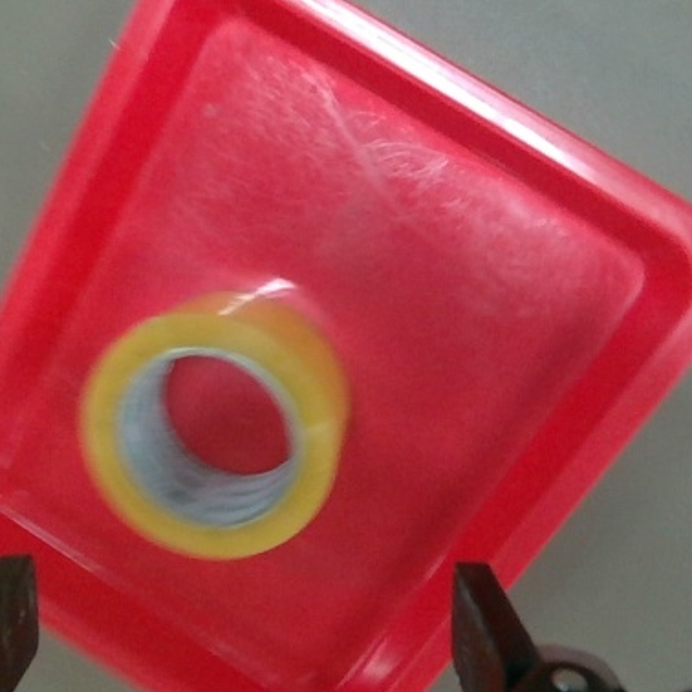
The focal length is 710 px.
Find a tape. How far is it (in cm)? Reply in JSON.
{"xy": [202, 509], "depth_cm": 32.2}
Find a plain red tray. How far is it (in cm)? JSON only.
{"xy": [509, 290], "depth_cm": 31.5}
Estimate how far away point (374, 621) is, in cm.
36.2
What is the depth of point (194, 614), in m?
0.382
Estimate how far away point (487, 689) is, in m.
0.120
